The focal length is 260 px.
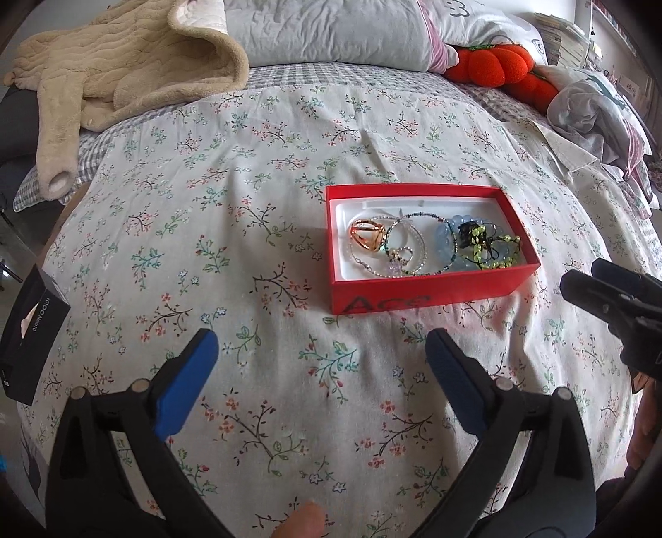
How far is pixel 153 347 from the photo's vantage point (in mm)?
179

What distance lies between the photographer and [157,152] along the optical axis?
0.379m

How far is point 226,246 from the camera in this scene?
0.781 feet

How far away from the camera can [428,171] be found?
292mm

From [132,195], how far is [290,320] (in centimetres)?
31.5

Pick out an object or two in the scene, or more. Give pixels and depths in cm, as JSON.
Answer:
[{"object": "bed", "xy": [248, 231], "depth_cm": 23.6}, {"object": "red box", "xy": [421, 289], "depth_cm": 17.0}]

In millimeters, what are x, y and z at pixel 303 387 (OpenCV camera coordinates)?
(-12, 93, 171)

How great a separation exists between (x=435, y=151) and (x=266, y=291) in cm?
32.8

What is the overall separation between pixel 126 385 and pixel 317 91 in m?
0.489

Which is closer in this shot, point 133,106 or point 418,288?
point 418,288

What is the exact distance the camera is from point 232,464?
5.19 inches

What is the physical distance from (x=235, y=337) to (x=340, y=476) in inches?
5.33

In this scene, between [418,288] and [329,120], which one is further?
[329,120]

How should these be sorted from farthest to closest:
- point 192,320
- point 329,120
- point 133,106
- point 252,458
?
point 133,106 → point 329,120 → point 192,320 → point 252,458

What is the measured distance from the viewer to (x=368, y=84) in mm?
413

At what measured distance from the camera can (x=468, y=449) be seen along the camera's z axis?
0.119 meters

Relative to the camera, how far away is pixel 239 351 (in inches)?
7.32

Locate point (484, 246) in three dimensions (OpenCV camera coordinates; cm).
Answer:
(13.2, -1.2, 17.4)
